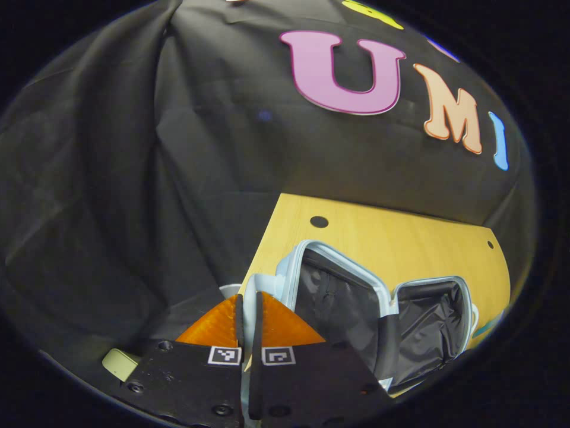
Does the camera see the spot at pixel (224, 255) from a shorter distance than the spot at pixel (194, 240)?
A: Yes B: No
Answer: B
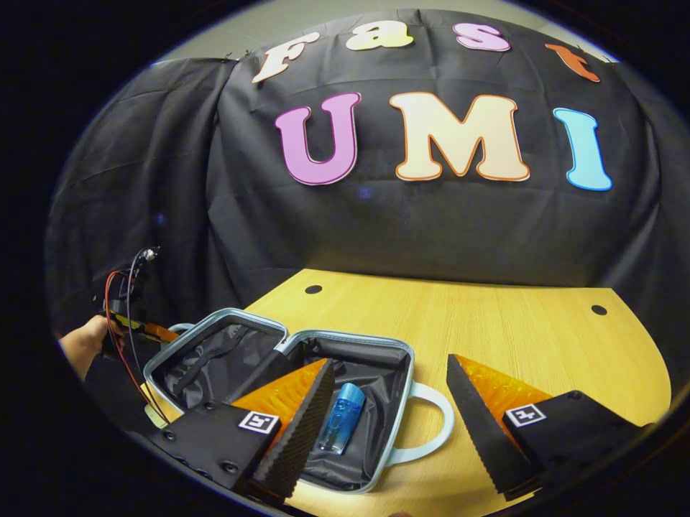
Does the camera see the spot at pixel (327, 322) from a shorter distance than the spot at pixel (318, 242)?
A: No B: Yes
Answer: B
